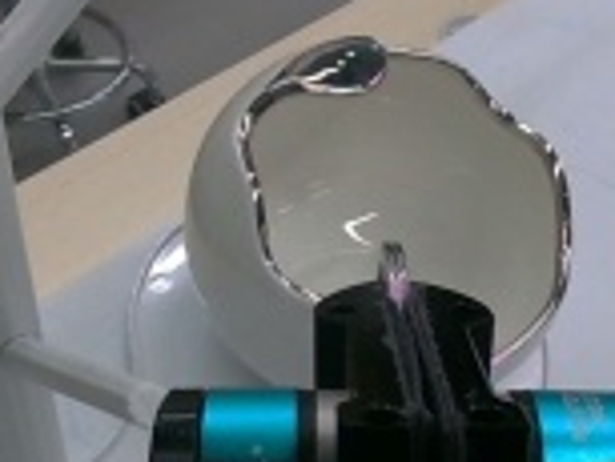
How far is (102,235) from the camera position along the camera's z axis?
1.319 feet

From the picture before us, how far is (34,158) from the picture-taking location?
134.0cm

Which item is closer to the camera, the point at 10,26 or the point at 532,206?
the point at 10,26

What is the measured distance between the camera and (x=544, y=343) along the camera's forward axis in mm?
369

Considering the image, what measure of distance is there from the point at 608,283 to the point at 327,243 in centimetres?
14.7

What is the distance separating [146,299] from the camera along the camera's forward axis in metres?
0.344

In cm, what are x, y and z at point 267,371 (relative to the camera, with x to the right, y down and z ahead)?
(-1.3, 4.5, 27.7)

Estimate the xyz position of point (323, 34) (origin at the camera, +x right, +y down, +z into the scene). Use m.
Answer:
(0.010, -0.120, 0.555)

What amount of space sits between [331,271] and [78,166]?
16.6cm

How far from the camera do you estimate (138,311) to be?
0.339 m

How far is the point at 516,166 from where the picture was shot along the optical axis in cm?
32.5

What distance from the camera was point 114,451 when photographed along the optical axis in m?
0.293

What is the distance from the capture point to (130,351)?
1.064 feet

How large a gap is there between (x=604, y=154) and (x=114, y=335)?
0.283 m

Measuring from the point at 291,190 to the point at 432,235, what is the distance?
0.195ft

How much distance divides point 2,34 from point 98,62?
1.382m

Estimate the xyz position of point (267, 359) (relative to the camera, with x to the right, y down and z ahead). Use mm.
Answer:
(-13, 41, 271)

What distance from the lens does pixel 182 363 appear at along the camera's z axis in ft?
1.060

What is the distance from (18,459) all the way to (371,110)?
0.185 meters
